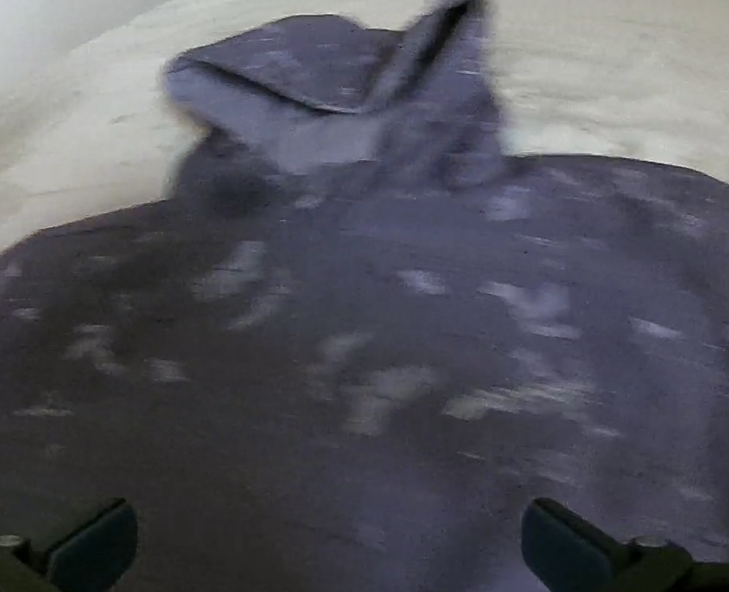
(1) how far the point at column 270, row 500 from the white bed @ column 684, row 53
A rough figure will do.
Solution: 46 cm.
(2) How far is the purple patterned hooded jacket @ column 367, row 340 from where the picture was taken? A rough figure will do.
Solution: 24 cm.
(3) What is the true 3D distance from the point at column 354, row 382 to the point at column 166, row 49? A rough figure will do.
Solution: 50 cm.
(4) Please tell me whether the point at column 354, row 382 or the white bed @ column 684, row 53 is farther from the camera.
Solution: The white bed @ column 684, row 53.
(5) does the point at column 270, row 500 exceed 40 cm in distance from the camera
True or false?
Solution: False.
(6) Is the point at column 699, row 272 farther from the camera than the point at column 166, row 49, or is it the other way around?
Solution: The point at column 166, row 49.
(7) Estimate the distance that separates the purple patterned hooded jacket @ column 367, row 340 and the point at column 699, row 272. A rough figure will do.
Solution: 14 cm.
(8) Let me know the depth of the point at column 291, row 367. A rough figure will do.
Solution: 23 cm.
